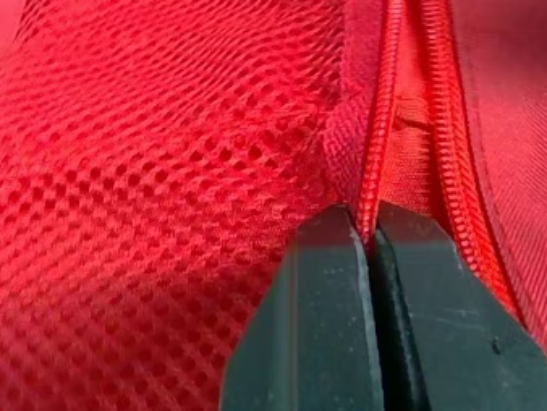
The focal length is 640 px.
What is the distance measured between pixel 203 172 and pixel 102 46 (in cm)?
5.1

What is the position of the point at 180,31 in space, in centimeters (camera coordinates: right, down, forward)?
(-2.1, -4.0, 14.6)

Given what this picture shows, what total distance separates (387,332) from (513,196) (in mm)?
58

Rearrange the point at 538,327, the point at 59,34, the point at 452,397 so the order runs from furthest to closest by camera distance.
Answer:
the point at 59,34, the point at 538,327, the point at 452,397

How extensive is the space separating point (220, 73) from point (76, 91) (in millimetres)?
34

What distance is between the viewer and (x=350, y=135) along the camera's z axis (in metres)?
0.110

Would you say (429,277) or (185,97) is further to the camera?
(185,97)

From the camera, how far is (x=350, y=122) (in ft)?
0.370

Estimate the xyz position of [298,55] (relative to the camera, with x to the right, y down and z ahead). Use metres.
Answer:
(0.005, -0.031, 0.130)

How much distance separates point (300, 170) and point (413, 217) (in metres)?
0.034

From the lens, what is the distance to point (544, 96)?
12.9 cm

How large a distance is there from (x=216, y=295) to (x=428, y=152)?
4.6 centimetres

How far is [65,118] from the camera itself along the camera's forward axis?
13.7 centimetres

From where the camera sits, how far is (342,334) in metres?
0.064

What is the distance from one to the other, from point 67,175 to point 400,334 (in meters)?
0.085

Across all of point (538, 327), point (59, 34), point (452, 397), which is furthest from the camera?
point (59, 34)

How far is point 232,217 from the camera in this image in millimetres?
114

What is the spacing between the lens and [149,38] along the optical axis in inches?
5.82

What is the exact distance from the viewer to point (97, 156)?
12.9 centimetres

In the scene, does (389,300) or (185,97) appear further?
(185,97)

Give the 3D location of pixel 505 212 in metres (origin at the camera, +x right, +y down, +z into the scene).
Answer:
(0.042, 0.001, 0.112)

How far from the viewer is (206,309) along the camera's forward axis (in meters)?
0.109
